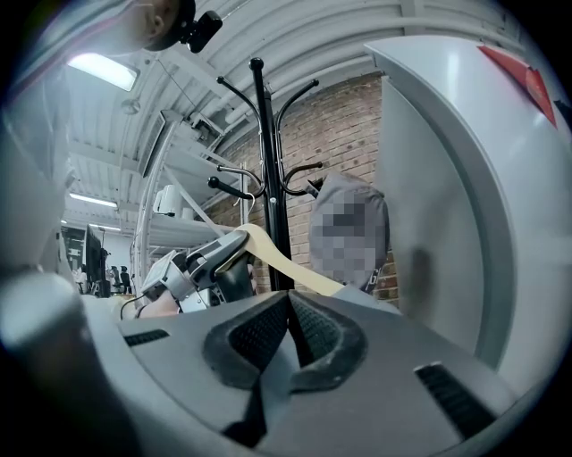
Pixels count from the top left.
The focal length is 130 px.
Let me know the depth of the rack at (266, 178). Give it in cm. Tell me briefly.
Approximately 28.2 centimeters.
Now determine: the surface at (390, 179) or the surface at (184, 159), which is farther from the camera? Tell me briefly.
It's the surface at (184, 159).
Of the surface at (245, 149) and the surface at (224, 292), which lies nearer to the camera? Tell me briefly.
The surface at (224, 292) is nearer the lens.
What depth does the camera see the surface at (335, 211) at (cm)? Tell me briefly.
The surface at (335, 211) sits about 17.6 centimeters away.
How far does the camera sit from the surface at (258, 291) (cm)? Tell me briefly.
It's about 88.8 centimeters away.
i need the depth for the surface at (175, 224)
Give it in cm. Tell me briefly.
Around 59.1 centimeters.
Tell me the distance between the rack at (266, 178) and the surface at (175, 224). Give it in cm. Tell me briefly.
62.9 centimeters or so.
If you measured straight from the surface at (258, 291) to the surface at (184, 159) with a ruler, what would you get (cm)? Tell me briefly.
About 102.3 centimeters.
